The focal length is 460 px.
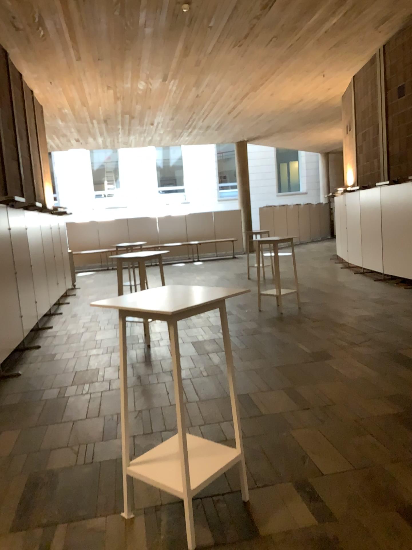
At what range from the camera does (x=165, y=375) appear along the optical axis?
4684 mm

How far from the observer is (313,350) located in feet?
16.2

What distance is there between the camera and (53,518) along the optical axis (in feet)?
8.27

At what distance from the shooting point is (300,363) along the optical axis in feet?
15.2

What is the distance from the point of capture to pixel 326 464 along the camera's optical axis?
9.27 feet

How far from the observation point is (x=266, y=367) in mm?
4586

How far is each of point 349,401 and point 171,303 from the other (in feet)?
7.24

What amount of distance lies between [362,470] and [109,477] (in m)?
1.54

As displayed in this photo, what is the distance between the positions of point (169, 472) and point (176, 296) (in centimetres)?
90

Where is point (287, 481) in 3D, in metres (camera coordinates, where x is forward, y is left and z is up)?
(2.67, -0.48, -1.23)

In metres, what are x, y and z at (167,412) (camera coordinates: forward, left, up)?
(3.77, 0.31, -1.17)

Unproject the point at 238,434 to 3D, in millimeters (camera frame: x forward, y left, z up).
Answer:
(2869, -206, -1028)

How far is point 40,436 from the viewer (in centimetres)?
352

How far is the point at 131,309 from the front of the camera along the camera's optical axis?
2133 mm

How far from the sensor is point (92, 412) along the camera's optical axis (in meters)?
3.88

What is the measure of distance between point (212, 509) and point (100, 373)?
257 cm
